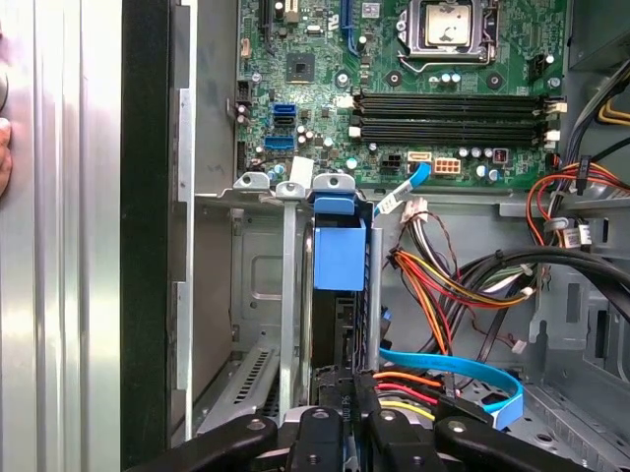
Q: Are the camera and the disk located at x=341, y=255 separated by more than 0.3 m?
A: no
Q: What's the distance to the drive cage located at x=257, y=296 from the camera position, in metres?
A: 0.326 m
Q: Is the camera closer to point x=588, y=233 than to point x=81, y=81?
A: yes
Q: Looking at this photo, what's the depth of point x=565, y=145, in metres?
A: 0.300 m
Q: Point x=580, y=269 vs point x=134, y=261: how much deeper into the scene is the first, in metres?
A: 0.078 m
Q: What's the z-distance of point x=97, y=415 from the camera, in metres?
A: 0.340 m
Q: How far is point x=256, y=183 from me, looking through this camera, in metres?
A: 0.163 m
